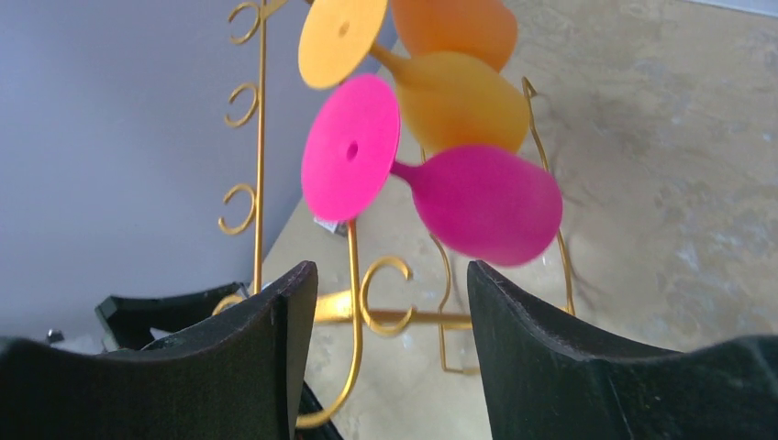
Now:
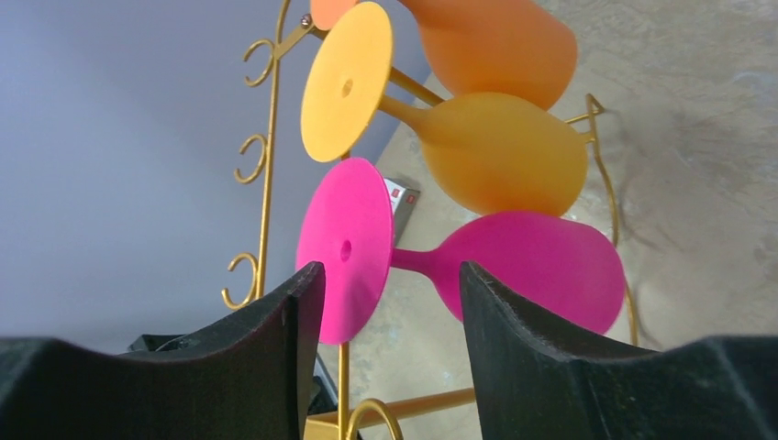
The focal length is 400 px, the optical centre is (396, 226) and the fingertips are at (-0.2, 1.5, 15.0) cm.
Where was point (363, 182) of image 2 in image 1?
[371, 96]
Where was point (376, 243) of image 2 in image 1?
[382, 147]
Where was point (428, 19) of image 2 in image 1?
out of view
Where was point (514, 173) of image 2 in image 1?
[475, 115]
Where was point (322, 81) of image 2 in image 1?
[319, 24]
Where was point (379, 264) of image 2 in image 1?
[384, 164]
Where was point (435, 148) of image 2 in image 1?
[410, 90]
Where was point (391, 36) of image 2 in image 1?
out of view
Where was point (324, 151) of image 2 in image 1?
[323, 79]
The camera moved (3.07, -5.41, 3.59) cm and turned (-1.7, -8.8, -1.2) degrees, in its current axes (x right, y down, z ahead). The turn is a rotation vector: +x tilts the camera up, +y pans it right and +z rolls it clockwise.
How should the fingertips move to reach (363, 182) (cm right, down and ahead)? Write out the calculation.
Match in image 1: (371, 96)
Lens distortion: small
Corrected for the turn = (371, 96) rotated by (1.7, 8.8, 1.2) degrees = (436, 82)
Parallax in y = 82 − 182 = -100 px
Pixels from centre = 82 − 226 = -144 px
Depth = (focal length × move down − pixels from centre × move ahead) ÷ parallax = (400 × (-5.41) − (-144) × 3.59) ÷ (-100) = (-2164 − (-516.96)) ÷ (-100) = -1647.04 ÷ (-100) = 16.5 cm
Right of the camera = (x − centre x) × depth ÷ focal length = (363 − 396) × 16.5 ÷ 400 = -1.4 cm
Down from the camera = (y − centre y) × depth ÷ focal length = (182 − 226) × 16.5 ÷ 400 = -1.8 cm
Offset = (right, down, depth) − fingertips = (-1.4, -1.8, 16.5) − (-0.2, 1.5, 15.0) = (-1.2, -3.3, 1.5) cm
Between the fingers? no
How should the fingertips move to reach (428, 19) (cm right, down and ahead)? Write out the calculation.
Match in image 1: out of view, so can't triangulate
Depth by eye ≈ 24.1 cm
Right of the camera = (x − centre x) × depth ÷ focal length = (428 − 396) × 24.1 ÷ 400 = 1.9 cm
Down from the camera = (y − centre y) × depth ÷ focal length = (19 − 226) × 24.1 ÷ 400 = -12.5 cm
Offset = (right, down, depth) − fingertips = (1.9, -12.5, 24.1) − (-0.2, 1.5, 15.0) = (2.1, -14.0, 9.1) cm
Between the fingers? no
